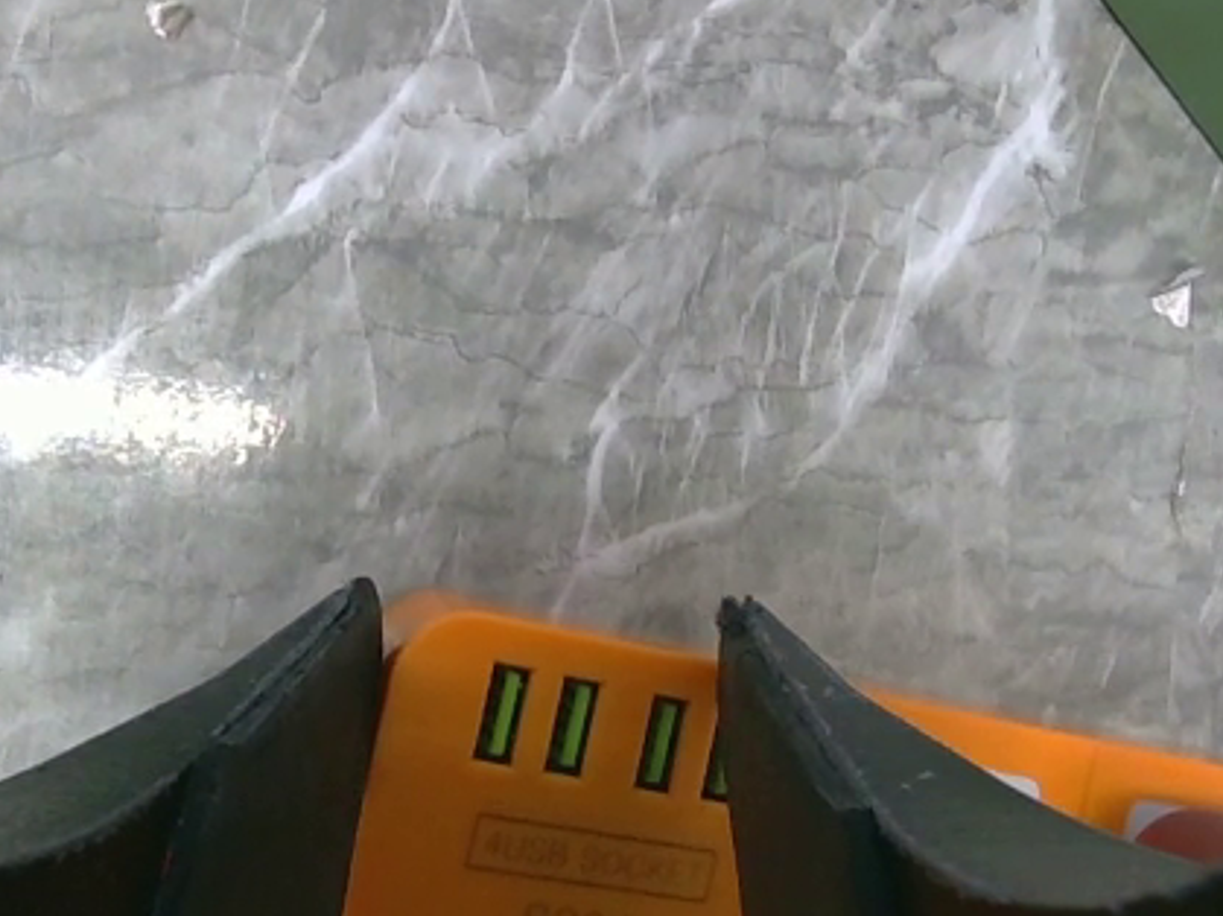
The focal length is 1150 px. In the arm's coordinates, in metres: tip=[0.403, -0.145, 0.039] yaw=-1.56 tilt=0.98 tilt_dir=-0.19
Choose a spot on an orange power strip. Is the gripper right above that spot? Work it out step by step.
Orange power strip: pixel (544, 859)
Going straight down, the gripper lands at: (549, 621)
Offset right in the image ≈ -0.001 m
Offset up in the image ≈ -0.029 m
Image right, in the arm's axes = (cos(yaw), sin(yaw)) = (cos(-1.56), sin(-1.56)) = (0.011, -1.000)
Image up, in the arm's axes = (-sin(yaw), cos(yaw)) = (1.000, 0.011)
Move = offset right × image right + offset up × image up = -0.001 × (0.011, -1.000) + (-0.029) × (1.000, 0.011) = (-0.029, 0.001) m
New position = tip + move = (0.403, -0.145) + (-0.029, 0.001) = (0.374, -0.144) m
Distance to move = √((-0.029)² + 0.001²) = 0.029 m
Lined up (within 0.02 m)? 0.029 ≥ 0.02, so no
